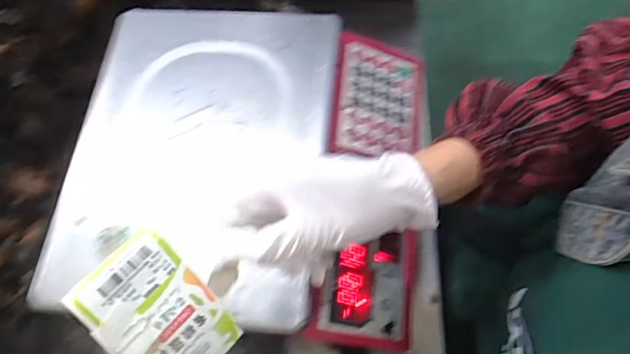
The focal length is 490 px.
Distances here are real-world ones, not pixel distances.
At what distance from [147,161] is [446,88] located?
124.9 cm

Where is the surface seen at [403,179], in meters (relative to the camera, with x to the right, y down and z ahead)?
(0.052, 0.002, 0.285)

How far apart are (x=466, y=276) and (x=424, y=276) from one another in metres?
0.074

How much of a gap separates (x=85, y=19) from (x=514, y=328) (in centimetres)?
50.0

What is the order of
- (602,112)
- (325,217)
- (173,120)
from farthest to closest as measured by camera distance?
(173,120)
(602,112)
(325,217)

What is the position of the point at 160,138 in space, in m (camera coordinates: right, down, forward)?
(-0.142, -0.036, 0.449)

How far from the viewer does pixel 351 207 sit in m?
0.273

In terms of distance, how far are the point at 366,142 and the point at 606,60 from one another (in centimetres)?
20.7

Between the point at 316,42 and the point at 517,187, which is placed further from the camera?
the point at 316,42

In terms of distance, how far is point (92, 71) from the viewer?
0.508 metres

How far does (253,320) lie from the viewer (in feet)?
1.190

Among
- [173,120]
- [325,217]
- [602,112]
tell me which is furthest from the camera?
[173,120]

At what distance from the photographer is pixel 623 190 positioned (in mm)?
258

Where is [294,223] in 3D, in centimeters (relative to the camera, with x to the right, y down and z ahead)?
(-1.1, 2.5, 26.6)

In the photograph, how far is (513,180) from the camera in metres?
0.339

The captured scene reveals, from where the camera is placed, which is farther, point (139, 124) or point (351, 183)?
point (139, 124)

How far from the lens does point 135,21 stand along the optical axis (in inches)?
19.71

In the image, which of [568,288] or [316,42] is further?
[316,42]

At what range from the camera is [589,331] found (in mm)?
263

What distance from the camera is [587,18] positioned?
1.630m

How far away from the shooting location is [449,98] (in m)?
1.512

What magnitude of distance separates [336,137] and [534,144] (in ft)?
0.602
